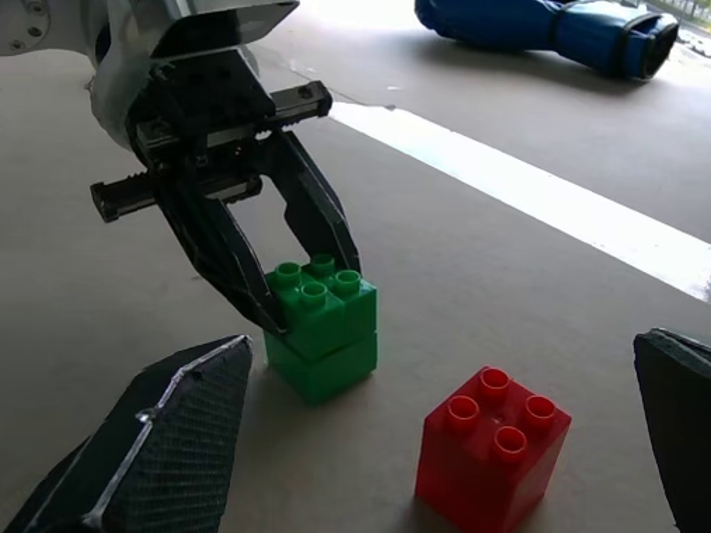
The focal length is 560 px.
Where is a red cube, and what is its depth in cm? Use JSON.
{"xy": [492, 442], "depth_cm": 14.7}
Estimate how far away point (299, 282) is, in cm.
19.9
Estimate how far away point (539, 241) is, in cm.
30.4
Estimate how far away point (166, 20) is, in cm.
15.6
